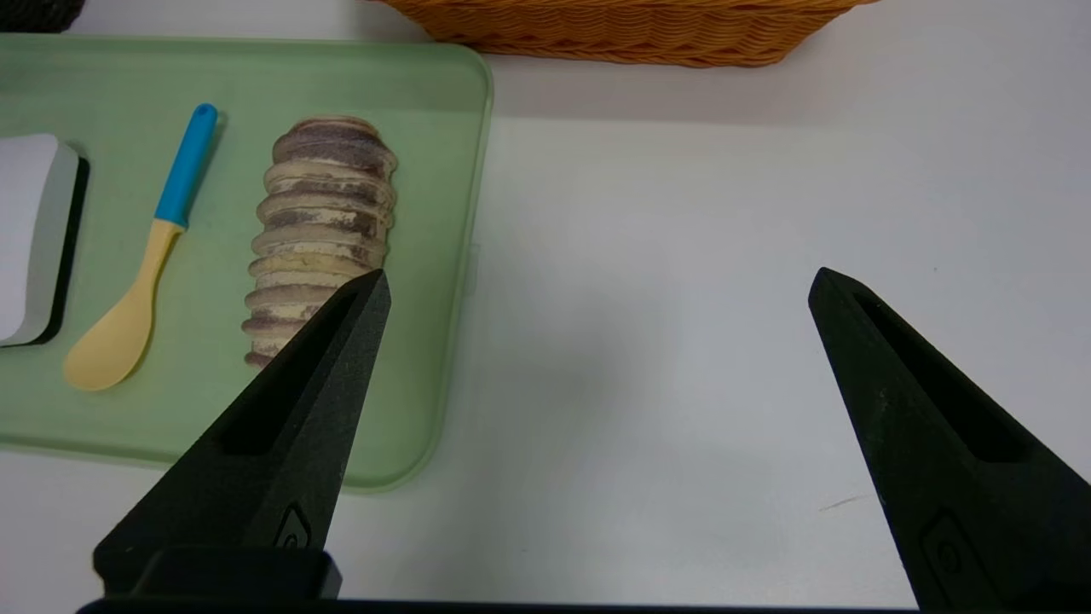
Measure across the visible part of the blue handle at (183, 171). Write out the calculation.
Actual span ≈ 7.7 cm
Endpoints: (170, 221), (203, 103)
Apparent span = √((203 − 170)² + (221 − 103)²) = 123 px
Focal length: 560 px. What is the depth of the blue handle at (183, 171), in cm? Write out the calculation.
Distance = focal length × actual span ÷ apparent span = 560 × 7.7 ÷ 123 = 35.1 cm
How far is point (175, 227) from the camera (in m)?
0.324
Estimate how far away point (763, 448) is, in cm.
27.2
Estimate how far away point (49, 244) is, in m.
0.316
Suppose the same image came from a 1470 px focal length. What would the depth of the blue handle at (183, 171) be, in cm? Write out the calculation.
Distance = focal length × actual span ÷ apparent span = 1470 × 7.7 ÷ 123 = 92.0 cm
